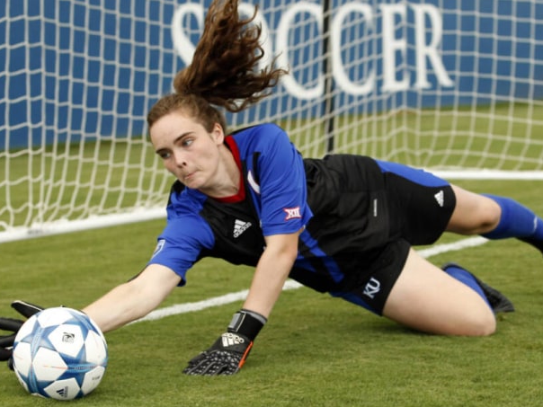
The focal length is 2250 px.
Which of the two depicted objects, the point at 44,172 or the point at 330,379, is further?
the point at 44,172

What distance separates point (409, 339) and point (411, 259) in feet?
1.21

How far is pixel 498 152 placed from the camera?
80.7 feet

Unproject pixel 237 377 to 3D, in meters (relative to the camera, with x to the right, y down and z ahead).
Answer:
(-0.12, 0.62, 8.00)

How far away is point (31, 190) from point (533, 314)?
7.20 metres

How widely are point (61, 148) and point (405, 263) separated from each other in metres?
11.4

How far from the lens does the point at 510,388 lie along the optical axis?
24.6 ft

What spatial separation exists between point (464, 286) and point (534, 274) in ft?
7.94

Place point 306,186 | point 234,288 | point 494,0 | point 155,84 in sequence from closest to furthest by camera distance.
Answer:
point 306,186, point 234,288, point 155,84, point 494,0

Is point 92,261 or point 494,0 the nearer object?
point 92,261

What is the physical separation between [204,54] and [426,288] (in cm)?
140

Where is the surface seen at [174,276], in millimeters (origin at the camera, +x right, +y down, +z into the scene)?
(-368, 277, 8563)

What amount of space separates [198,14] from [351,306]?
14100 millimetres

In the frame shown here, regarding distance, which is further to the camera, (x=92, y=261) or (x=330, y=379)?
(x=92, y=261)

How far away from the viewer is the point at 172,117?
8.22m

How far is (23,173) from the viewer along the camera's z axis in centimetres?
1931

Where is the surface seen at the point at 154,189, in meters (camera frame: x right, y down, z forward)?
(-0.99, -0.12, 19.06)

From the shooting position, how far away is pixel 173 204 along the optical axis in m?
9.08

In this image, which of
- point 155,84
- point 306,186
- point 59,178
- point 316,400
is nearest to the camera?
point 316,400

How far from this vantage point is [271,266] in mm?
8336

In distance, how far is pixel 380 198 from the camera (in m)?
9.53

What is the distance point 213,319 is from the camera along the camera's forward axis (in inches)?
402

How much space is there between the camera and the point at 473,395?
7.35 metres
